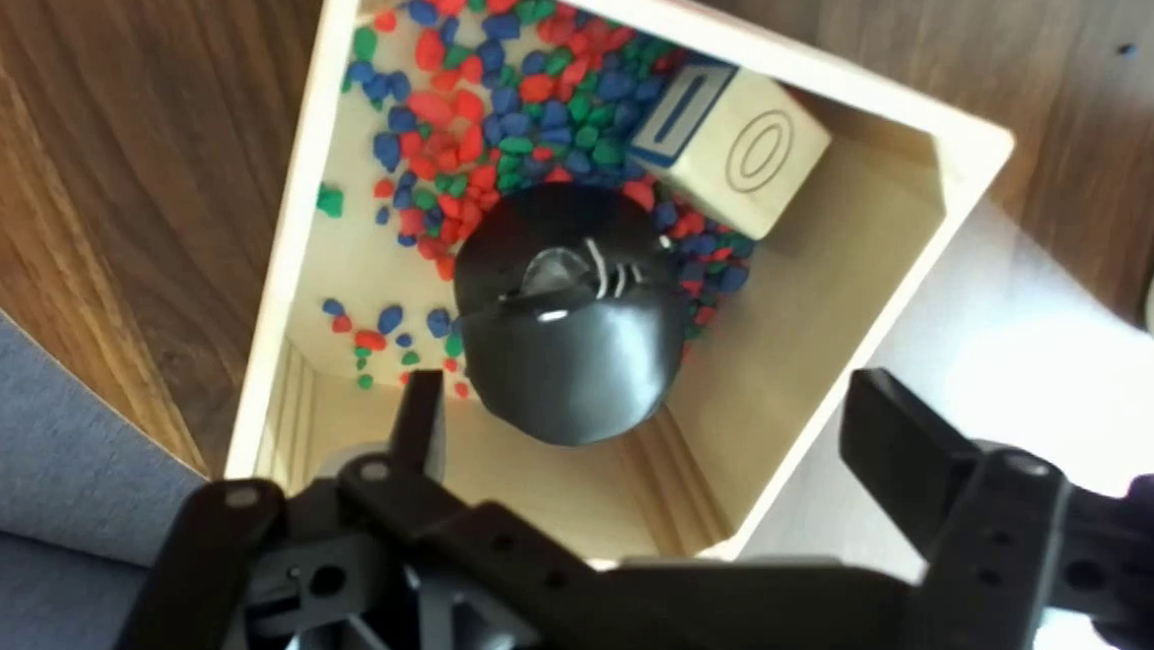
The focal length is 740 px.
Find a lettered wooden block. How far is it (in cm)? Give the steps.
Pixel: (728, 140)
Opposite edges: (664, 93), (798, 188)
Apparent size = sqrt((798 - 664)**2 + (188 - 93)**2) = 164 px
Actual size ~ 3.8 cm
Depth = focal length * actual size / apparent size = 740 * 3.8 / 164 = 17.1 cm
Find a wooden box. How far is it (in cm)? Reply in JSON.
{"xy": [664, 491], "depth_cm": 21.5}
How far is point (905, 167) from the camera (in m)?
0.161
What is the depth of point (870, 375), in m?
0.149
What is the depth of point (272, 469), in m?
0.166
